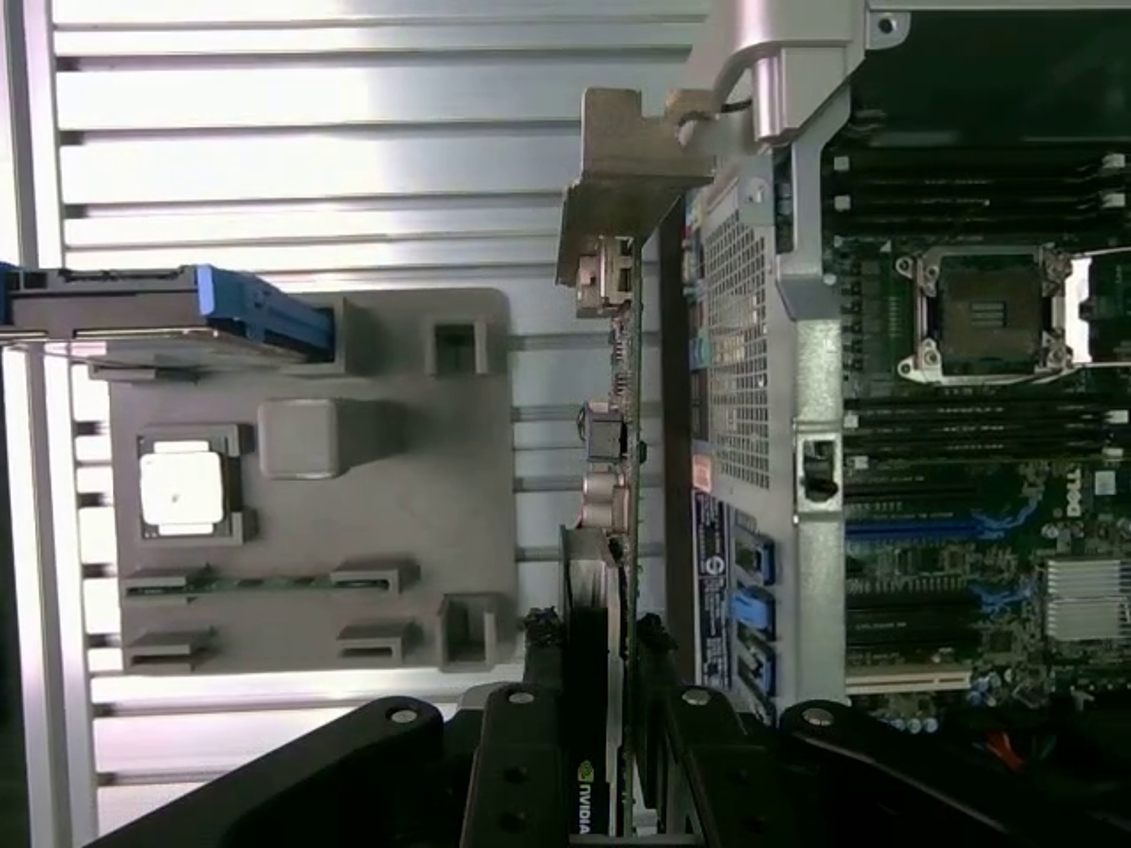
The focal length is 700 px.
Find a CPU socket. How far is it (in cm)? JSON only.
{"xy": [986, 299], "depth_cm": 37.6}
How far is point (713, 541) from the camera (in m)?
0.38
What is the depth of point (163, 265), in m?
0.39
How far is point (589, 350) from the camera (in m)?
0.39
